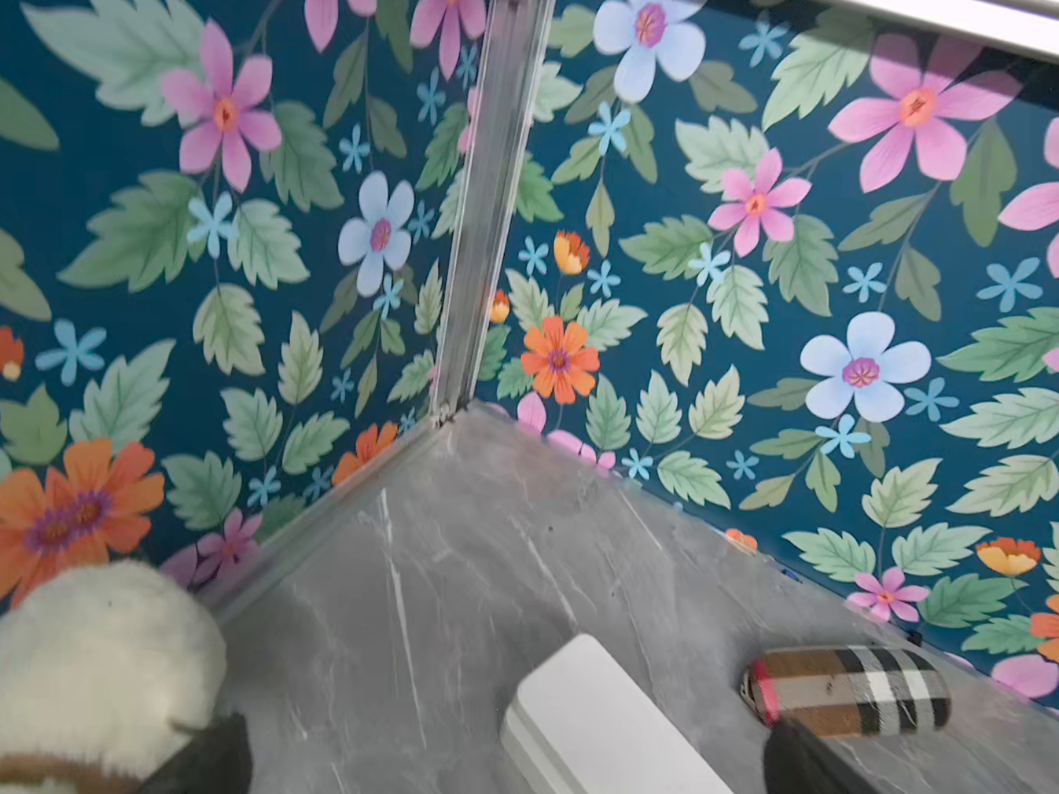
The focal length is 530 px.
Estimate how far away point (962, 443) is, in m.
0.416
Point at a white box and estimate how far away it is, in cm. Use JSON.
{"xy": [635, 777], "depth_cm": 27.7}
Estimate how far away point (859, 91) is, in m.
0.362
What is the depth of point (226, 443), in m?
0.375
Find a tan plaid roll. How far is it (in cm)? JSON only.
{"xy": [847, 687], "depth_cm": 36.8}
